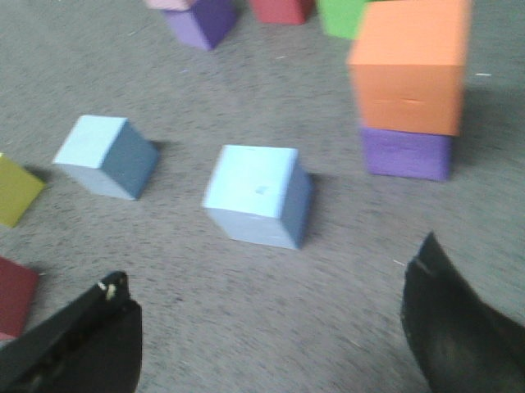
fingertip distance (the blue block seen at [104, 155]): 300 mm
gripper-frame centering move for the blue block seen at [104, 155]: 147 mm to the left, 32 mm down
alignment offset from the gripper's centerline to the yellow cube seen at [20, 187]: 265 mm to the left, 85 mm down
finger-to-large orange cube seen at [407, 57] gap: 182 mm
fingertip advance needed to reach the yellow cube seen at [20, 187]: 315 mm
